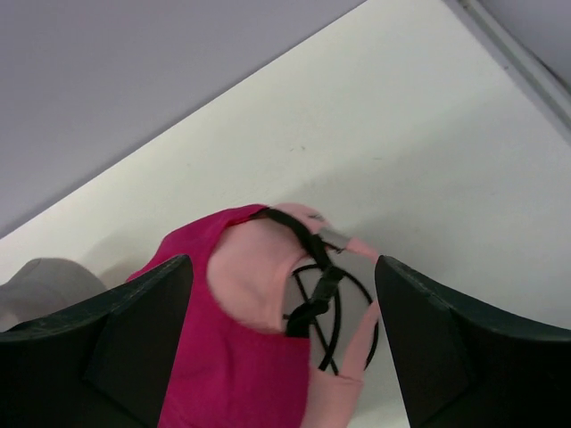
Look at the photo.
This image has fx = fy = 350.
Camera distance of the grey hat (millimetres)?
Answer: 412 millimeters
left or right to line up w/ the grey hat?
Answer: left
